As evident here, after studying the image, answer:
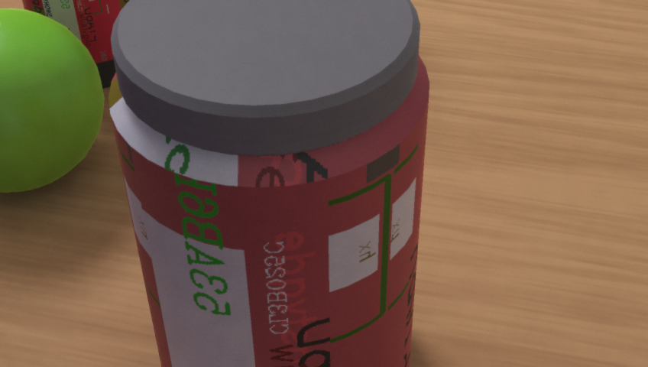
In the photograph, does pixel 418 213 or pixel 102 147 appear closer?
pixel 418 213

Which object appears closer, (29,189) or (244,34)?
(244,34)

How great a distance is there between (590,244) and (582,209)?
0.021 m

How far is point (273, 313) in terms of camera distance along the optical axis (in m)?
0.254

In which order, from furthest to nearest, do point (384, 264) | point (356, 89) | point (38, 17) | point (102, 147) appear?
1. point (102, 147)
2. point (38, 17)
3. point (384, 264)
4. point (356, 89)

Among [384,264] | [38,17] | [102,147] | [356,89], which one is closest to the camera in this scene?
[356,89]

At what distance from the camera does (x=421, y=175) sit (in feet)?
0.863

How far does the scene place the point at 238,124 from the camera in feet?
0.709

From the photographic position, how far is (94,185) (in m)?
0.408

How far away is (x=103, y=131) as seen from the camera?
0.436 meters

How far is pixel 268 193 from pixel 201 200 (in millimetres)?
18

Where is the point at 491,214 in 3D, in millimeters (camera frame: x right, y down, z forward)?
(69, 13, 390)

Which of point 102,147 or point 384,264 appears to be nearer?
point 384,264

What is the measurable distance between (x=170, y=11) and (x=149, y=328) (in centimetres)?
14.3

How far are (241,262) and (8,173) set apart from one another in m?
0.168

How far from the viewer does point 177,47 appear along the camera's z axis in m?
0.233

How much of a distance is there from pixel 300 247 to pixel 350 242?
0.014m

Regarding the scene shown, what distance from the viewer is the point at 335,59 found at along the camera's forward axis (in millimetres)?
228

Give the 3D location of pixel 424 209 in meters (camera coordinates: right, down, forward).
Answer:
(0.042, 0.011, 0.393)

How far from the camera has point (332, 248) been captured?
9.53 inches

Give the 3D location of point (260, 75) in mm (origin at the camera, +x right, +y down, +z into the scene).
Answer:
(-15, -26, 224)

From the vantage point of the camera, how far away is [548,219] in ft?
1.272
